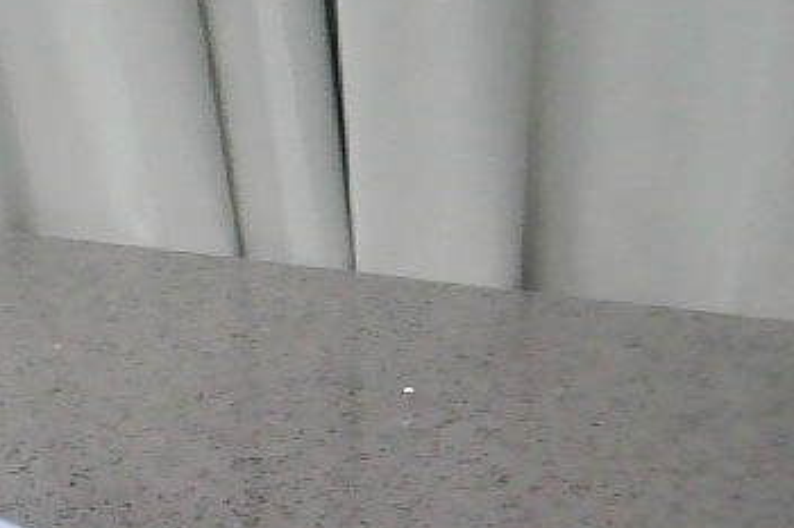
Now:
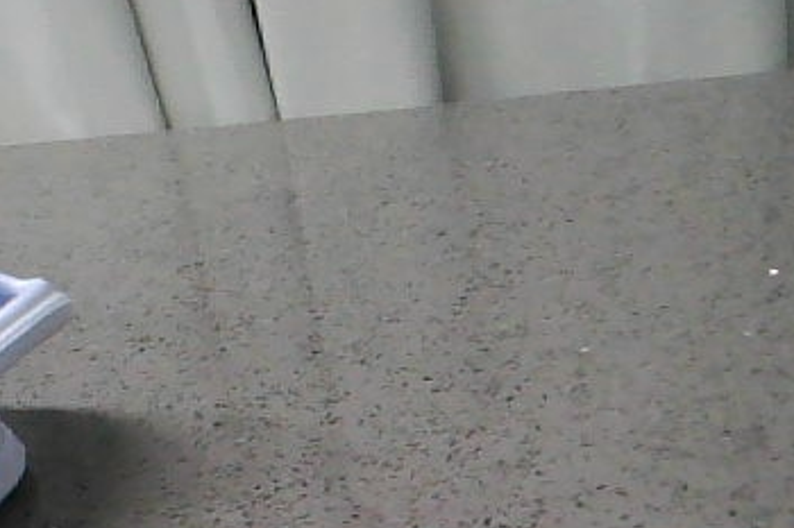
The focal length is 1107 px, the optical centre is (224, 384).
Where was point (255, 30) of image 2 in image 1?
[342, 177]
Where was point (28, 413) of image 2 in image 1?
out of view
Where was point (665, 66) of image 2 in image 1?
[756, 297]
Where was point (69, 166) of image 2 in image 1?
[138, 283]
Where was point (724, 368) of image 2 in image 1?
out of view
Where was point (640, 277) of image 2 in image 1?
out of view
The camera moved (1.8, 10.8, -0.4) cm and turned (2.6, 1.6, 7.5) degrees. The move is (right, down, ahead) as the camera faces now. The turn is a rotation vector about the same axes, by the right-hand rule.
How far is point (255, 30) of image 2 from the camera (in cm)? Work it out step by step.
Same point in image 1: (342, 177)
Lens distortion: small
With the camera's turn undone = (342, 177) rotated by (-2.6, -1.6, -7.5) degrees = (286, 217)
Disparity in y = 217 - 30 = 187 px
Pixels from centre = 217 - 384 = -167 px
Depth = (focal length * move down - pixels from centre * move ahead) / disparity = (1107 * 10.8 - (-167) * (-0.4)) / 187 = (11955.6 - 66.8) / 187 = 11888.8 / 187 = 63.6 cm
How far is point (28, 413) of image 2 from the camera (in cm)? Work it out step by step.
Same point in image 1: out of view, so can't triangulate
Depth: about 42.0 cm
